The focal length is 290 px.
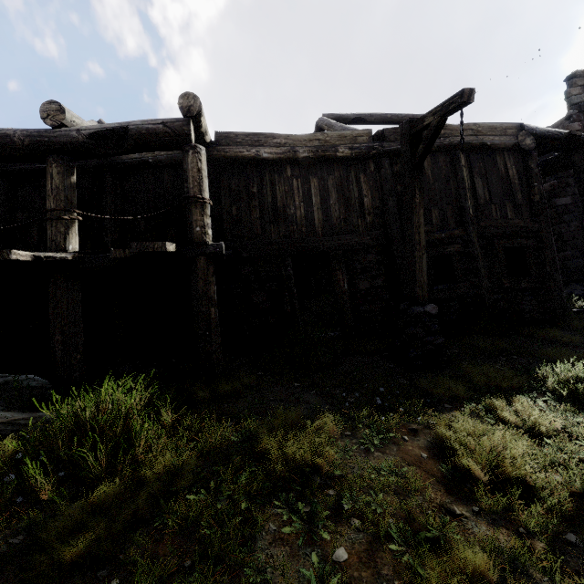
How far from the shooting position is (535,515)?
2.49 m

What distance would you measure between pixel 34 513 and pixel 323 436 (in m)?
2.81

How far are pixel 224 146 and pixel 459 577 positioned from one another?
843 cm

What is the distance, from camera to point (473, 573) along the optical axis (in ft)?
6.67

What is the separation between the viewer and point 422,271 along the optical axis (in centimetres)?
589

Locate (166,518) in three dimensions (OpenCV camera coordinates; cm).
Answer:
(-107, 194, 249)

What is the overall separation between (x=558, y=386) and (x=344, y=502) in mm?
4384

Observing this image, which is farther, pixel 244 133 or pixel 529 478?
pixel 244 133

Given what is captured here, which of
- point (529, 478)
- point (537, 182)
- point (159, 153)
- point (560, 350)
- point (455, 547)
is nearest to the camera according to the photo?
point (455, 547)

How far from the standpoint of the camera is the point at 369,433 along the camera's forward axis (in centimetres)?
360

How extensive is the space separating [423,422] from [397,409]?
45 centimetres

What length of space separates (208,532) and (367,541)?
1.28 m

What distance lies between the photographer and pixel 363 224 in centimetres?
805

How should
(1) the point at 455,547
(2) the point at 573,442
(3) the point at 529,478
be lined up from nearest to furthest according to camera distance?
(1) the point at 455,547 < (3) the point at 529,478 < (2) the point at 573,442

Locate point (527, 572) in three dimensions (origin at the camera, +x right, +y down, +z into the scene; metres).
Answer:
(1.72, 2.04, 2.12)

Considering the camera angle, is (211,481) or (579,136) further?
(579,136)

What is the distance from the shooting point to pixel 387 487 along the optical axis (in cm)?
289

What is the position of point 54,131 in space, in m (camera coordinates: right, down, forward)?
(-4.01, -2.70, 4.93)

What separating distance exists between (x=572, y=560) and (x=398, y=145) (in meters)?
8.62

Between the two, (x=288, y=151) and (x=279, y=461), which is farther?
(x=288, y=151)

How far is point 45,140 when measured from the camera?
16.0ft

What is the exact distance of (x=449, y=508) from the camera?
265cm

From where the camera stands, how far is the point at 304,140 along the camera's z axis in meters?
7.91
